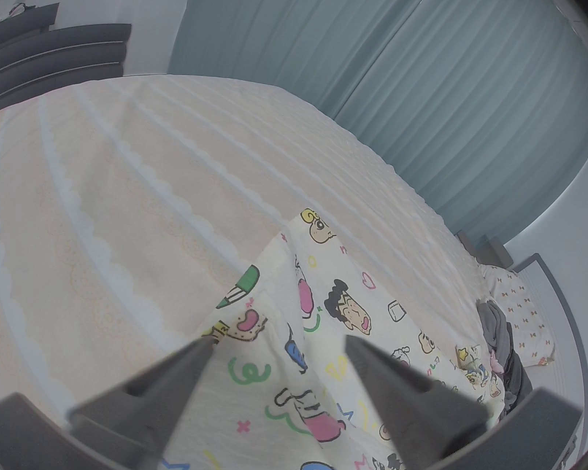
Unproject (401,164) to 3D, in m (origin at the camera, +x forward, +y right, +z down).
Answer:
(1.153, 0.726, -0.473)

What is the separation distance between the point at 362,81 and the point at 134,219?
137.4cm

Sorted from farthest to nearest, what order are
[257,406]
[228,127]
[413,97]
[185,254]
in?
[413,97] > [228,127] > [185,254] > [257,406]

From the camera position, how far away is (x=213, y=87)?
0.42m

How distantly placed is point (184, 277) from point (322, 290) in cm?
12.0

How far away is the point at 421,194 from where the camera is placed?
1212mm

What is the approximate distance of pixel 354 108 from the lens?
106.1cm

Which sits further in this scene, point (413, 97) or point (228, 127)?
point (413, 97)

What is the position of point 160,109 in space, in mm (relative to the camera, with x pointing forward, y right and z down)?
(233, -214, -212)

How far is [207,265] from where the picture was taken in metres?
0.13

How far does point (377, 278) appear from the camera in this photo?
0.23 metres

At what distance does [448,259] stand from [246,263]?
665mm

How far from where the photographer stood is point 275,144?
334mm

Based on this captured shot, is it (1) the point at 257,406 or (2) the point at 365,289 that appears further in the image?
(2) the point at 365,289

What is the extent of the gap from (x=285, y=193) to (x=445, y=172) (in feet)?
4.51

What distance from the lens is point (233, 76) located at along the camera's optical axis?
3.797ft

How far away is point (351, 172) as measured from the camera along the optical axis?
0.47 meters

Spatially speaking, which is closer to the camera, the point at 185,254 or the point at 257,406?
the point at 257,406

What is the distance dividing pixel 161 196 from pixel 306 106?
0.95 metres

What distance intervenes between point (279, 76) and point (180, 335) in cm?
151.6

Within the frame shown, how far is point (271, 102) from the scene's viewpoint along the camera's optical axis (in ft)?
1.84

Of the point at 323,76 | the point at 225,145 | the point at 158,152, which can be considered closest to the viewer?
the point at 158,152

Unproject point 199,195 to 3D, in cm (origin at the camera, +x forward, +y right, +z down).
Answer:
(16.9, -9.1, -4.0)
